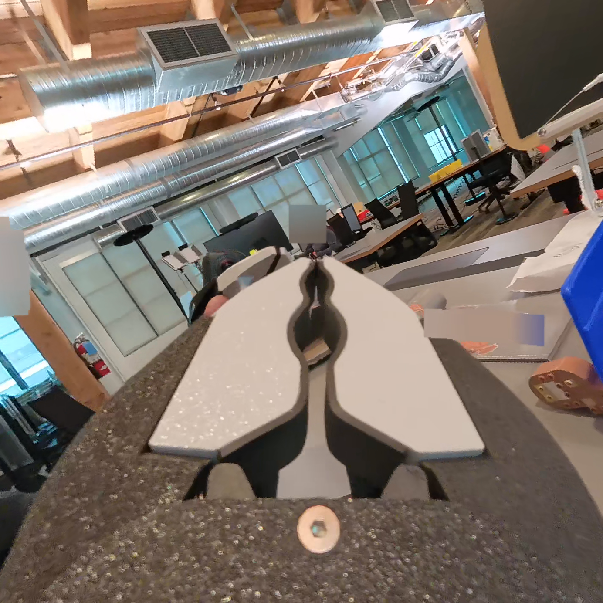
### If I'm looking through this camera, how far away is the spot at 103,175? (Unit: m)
4.53 m.

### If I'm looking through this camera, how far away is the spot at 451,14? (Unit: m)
4.69 m.

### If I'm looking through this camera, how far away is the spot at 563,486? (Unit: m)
0.06 m.

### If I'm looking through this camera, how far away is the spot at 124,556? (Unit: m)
0.05 m.

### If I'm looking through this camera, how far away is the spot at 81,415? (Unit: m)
2.28 m.

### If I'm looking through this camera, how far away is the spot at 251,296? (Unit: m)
0.10 m.

